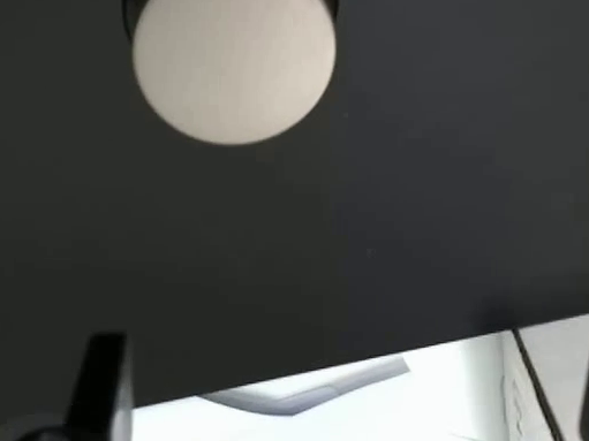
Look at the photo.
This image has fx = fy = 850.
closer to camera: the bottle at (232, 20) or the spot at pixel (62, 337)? the bottle at (232, 20)
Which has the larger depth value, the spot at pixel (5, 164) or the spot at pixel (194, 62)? the spot at pixel (5, 164)
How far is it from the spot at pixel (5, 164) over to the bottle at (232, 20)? 19.5 centimeters
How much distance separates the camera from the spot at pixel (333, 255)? 42.8 centimeters
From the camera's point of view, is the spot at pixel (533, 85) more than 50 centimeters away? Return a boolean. false
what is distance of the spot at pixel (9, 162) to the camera 37.4 centimeters
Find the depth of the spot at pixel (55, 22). 33.8 centimeters
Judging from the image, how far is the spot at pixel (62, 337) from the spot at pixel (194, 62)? 26.3 centimeters
